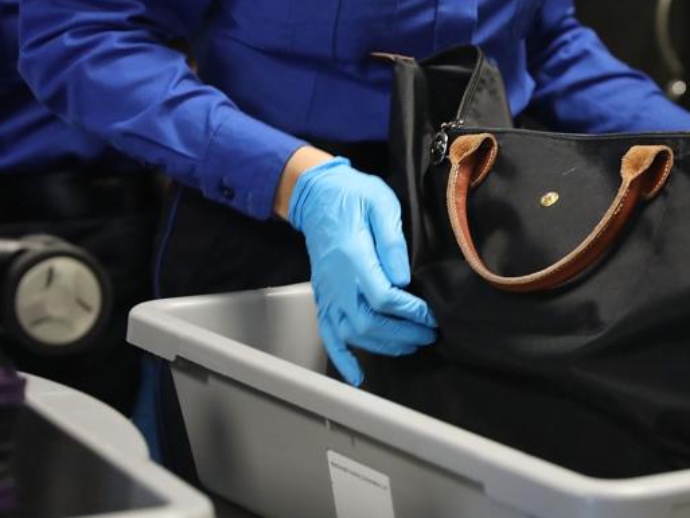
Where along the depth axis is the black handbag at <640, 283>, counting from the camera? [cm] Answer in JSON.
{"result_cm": 159.7}
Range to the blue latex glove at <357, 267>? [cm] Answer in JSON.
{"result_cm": 174.1}
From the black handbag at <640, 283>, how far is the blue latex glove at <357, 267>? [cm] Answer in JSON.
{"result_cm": 24.3}
